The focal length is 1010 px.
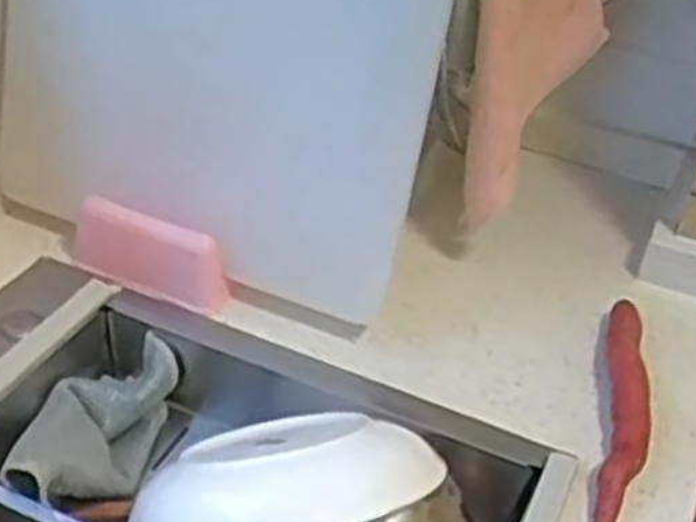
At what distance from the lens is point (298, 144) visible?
4.166 ft

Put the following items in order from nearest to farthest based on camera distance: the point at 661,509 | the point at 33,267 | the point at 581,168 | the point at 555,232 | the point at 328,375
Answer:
the point at 661,509
the point at 328,375
the point at 33,267
the point at 555,232
the point at 581,168

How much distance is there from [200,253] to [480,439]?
24.4 centimetres

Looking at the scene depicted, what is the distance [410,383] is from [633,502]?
16.8cm

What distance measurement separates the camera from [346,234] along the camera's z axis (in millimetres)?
1358

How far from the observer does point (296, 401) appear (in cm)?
72.1

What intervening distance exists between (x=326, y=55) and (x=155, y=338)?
19.48 inches

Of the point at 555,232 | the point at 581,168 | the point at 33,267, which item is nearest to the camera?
the point at 33,267

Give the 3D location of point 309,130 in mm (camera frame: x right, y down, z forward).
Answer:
(-48, -162, 1244)

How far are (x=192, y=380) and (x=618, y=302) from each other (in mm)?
349

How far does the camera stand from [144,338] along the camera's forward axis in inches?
29.57

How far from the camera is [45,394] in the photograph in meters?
0.717

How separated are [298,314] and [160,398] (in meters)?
0.122

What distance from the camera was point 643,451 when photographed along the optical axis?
2.181 ft

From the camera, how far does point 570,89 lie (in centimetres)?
101.0

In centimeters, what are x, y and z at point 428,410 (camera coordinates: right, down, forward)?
(5.6, 10.4, 70.5)

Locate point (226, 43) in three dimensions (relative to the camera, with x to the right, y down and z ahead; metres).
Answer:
(-0.141, -0.253, 1.159)

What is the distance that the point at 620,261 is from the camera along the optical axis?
0.893m

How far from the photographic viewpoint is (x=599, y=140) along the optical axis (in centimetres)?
103.9

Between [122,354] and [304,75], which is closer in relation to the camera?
[122,354]

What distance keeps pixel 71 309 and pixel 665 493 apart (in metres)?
0.425

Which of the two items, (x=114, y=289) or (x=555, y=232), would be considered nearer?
(x=114, y=289)

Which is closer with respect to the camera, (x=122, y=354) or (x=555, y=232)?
(x=122, y=354)
